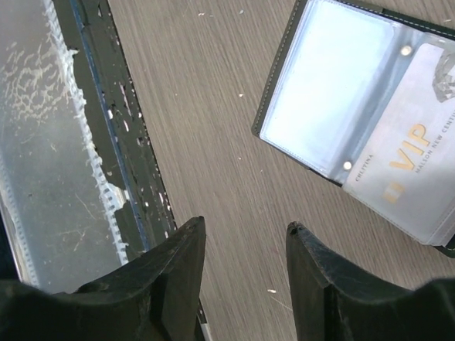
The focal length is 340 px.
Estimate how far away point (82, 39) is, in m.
0.388
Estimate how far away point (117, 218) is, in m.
0.403
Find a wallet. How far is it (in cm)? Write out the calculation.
Position in the image: (419, 110)
Endpoints: (397, 226), (454, 30)
Apparent span = √((454 − 397)² + (226 − 30)²) = 204 px
True span ≈ 10.5 cm
Depth = focal length × true span / apparent span = 340 × 10.5 / 204 = 17.5 cm
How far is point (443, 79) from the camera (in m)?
0.163
